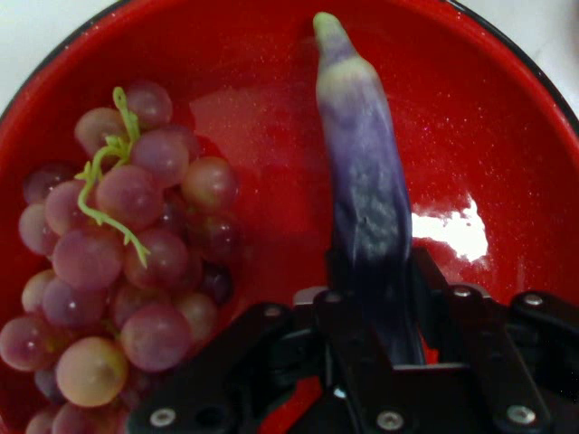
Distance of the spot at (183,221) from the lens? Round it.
0.20 meters
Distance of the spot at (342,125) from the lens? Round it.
0.19 meters
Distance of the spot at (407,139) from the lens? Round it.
0.22 meters
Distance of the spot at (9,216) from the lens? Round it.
0.20 meters
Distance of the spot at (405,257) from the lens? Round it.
0.19 meters
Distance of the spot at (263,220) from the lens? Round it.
0.23 meters
